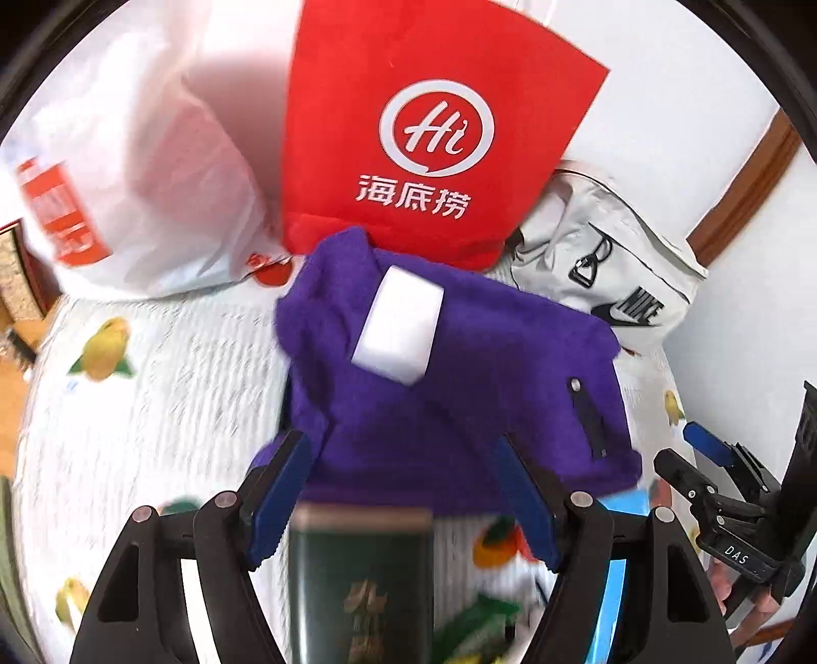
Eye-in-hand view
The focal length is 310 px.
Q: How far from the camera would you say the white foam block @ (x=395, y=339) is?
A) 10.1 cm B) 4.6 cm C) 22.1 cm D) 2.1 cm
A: C) 22.1 cm
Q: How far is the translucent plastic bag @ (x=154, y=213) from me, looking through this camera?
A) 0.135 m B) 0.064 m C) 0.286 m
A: A) 0.135 m
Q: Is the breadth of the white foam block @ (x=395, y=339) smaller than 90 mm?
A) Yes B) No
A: A) Yes
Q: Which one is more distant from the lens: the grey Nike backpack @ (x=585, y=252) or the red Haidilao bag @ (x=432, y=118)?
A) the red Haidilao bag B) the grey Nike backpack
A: B) the grey Nike backpack
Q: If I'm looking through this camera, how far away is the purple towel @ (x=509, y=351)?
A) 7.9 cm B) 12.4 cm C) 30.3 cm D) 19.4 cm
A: C) 30.3 cm
